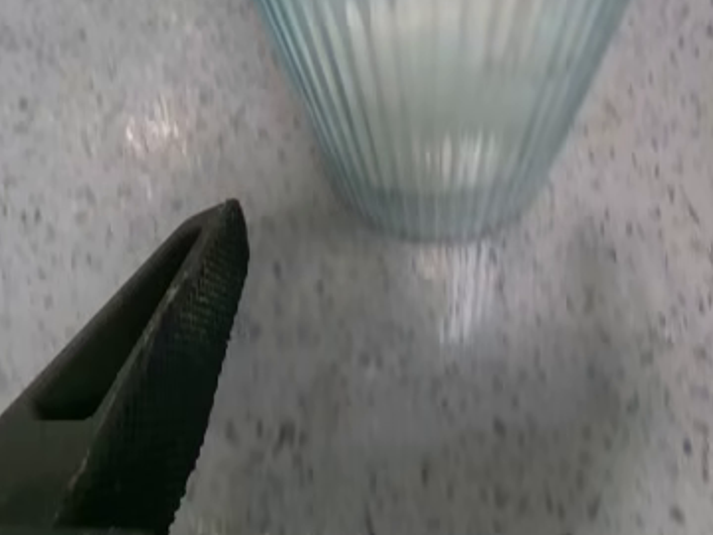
### What's the length of the vector from point (541, 421) to the cup at (446, 46)? Reply in plain English.
Straight-line distance, point (541, 421) to the cup at (446, 46): 10.3 centimeters.

### Find the distance between the cup at (446, 46) and the camera. Reply in plain English.
The z-distance from the camera to the cup at (446, 46) is 10.0 centimeters.

### depth from camera for point (248, 201)
Reply in plain English.
From the look of it, point (248, 201) is 19.7 centimeters from the camera.

### Quick one: point (539, 147) or point (620, 262), which is farther out from the camera? Reply in plain English.
In this photo, of point (620, 262) and point (539, 147), the more distant one is point (620, 262).

### how far is point (620, 262) from point (347, 419) in real life
Reply in plain English.
From point (347, 419) to point (620, 262) it is 8.8 centimeters.

### Camera distance of point (521, 40)? Reply in plain English.
The camera's distance to point (521, 40) comes out to 10.0 centimeters.

